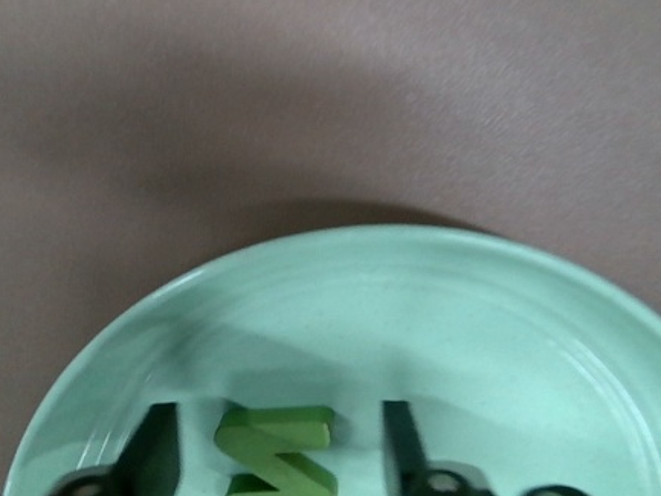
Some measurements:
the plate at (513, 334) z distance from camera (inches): 6
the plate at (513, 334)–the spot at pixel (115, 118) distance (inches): 5
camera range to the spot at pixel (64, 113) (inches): 6
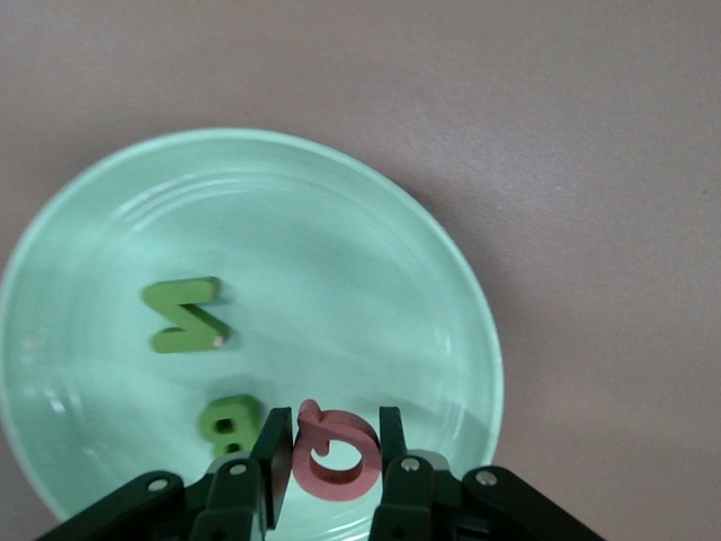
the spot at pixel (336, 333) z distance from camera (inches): 7
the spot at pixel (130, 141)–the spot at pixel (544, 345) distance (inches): 8
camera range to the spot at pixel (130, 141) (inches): 7
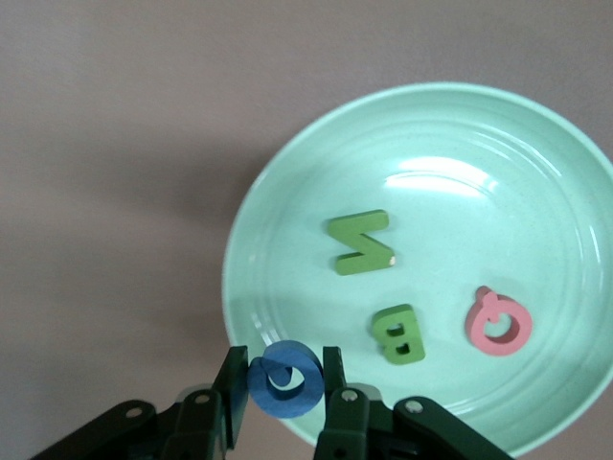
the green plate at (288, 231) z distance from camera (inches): 8
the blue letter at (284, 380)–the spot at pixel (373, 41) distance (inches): 6
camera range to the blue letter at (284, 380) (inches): 6
